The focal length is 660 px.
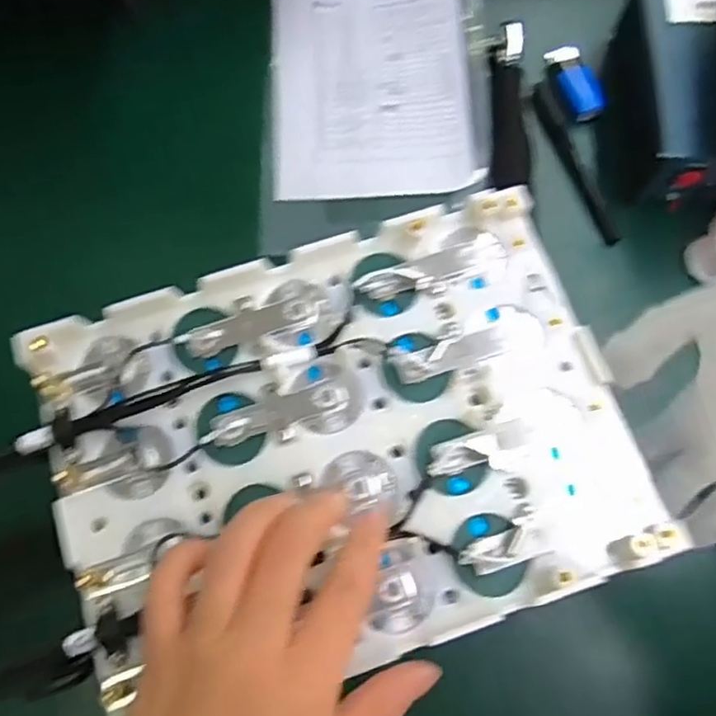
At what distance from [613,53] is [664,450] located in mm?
349

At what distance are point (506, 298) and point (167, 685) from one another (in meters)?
0.210

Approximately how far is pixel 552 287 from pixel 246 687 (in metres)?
0.212

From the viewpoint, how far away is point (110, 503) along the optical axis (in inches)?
10.84

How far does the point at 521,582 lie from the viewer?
264 mm

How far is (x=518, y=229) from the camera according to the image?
0.318 meters

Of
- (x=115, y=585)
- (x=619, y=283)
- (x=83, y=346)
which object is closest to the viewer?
(x=115, y=585)

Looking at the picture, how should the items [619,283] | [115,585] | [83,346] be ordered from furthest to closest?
[619,283]
[83,346]
[115,585]

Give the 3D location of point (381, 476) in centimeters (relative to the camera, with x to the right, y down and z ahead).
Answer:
(1.0, 5.0, 27.9)

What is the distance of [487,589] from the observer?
0.867ft

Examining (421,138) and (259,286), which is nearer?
(259,286)

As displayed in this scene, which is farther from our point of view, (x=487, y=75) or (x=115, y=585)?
(x=487, y=75)

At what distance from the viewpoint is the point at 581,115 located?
507mm

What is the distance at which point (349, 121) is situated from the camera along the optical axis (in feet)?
1.650

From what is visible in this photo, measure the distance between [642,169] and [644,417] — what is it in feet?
0.827

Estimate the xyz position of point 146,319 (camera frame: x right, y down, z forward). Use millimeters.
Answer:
(-95, -17, 299)

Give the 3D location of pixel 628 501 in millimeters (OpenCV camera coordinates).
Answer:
(114, 61, 278)

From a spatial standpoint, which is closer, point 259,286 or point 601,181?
point 259,286

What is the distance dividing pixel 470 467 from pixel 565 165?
0.307m

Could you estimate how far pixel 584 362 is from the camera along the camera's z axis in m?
0.293

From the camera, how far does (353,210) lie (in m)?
0.488

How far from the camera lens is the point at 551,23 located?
528 mm

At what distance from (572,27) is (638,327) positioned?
1.105 feet
